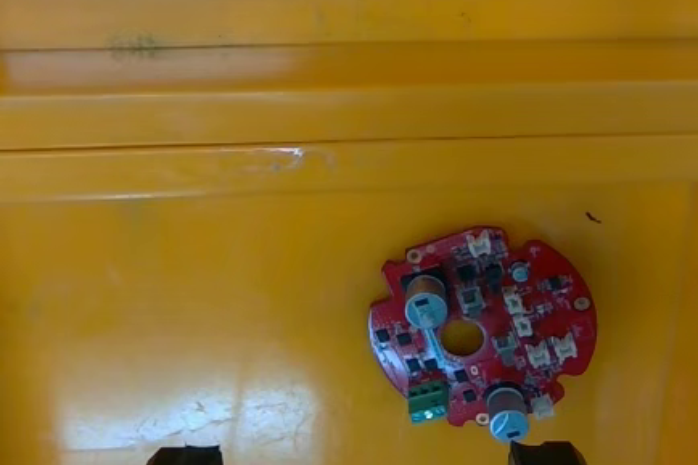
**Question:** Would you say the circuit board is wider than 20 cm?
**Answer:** no

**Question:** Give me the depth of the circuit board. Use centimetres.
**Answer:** 25.8

